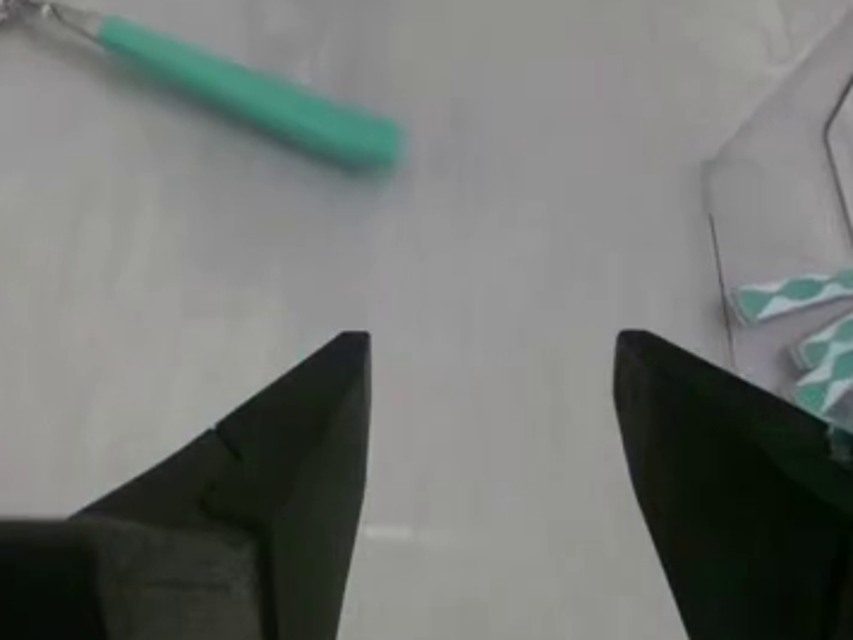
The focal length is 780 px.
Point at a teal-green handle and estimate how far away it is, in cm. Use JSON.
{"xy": [341, 130], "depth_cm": 27.4}
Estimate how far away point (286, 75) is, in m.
0.292
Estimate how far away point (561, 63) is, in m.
0.356
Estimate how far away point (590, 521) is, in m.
0.254
